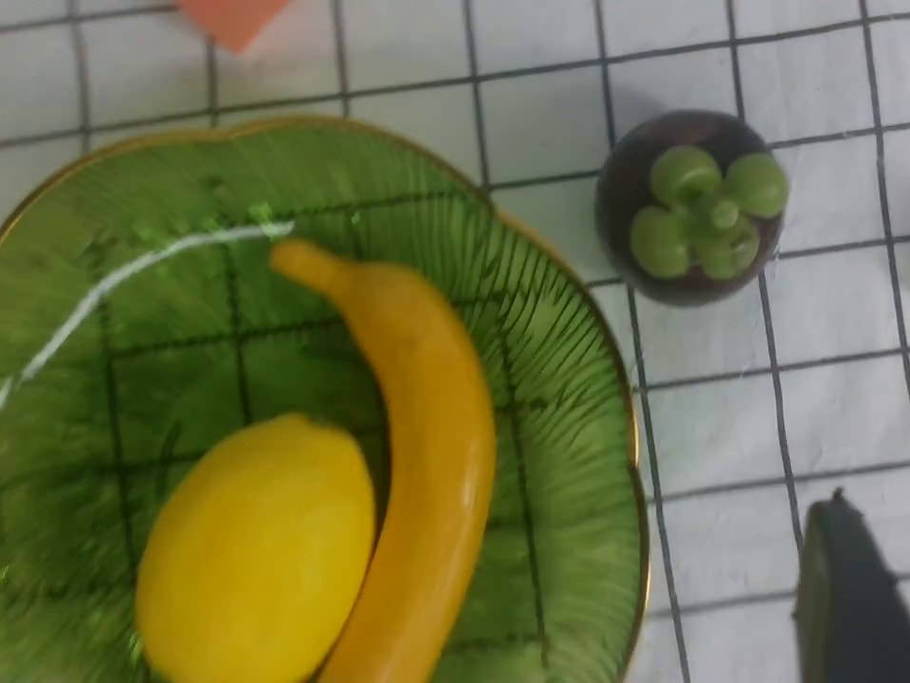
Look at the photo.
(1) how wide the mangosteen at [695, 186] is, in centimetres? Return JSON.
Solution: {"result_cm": 5.8}
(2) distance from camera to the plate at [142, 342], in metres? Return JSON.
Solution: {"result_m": 0.302}
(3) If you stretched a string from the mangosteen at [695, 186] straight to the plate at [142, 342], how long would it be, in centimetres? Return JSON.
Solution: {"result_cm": 19.8}
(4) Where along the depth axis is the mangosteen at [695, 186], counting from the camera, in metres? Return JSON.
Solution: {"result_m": 0.254}
